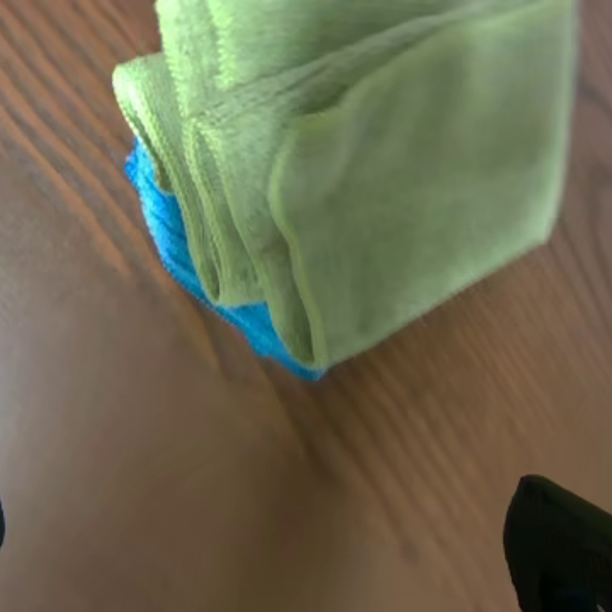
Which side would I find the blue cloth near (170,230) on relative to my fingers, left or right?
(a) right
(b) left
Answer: b
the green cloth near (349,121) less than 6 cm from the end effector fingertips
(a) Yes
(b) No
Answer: b
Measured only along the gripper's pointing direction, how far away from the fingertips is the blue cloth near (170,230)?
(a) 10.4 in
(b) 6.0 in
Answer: b
